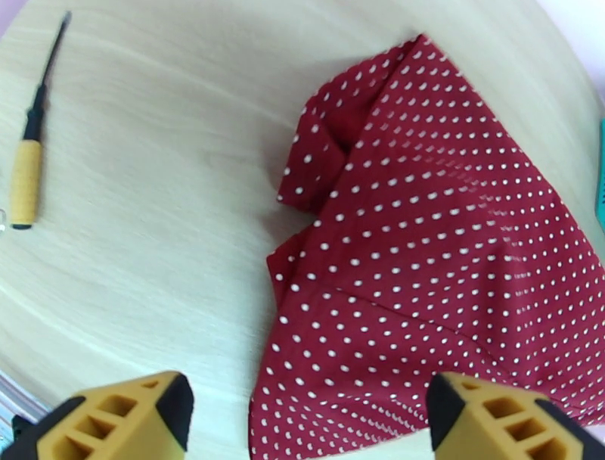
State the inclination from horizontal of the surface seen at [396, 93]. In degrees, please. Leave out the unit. 9
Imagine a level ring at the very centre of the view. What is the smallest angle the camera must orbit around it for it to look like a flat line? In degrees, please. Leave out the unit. 74
